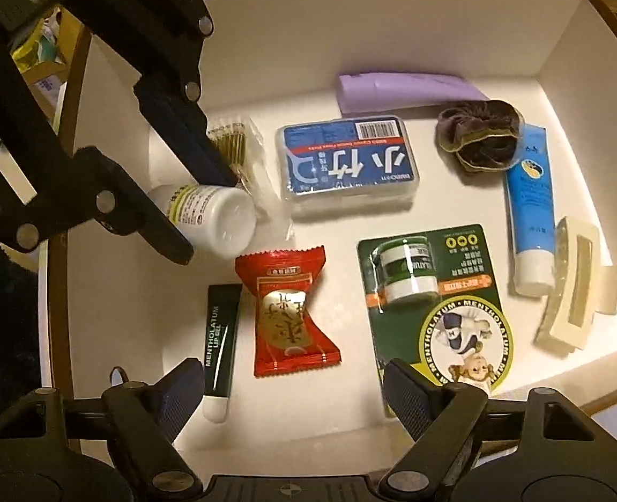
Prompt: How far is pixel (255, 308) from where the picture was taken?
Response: That's 0.243 meters.

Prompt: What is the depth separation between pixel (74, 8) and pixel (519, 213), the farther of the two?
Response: Around 0.144 meters, I think.

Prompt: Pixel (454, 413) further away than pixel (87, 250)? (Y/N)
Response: N.

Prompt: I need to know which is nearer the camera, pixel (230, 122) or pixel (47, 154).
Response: Pixel (47, 154) is closer.

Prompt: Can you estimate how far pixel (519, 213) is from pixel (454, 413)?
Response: Just about 0.197 meters.

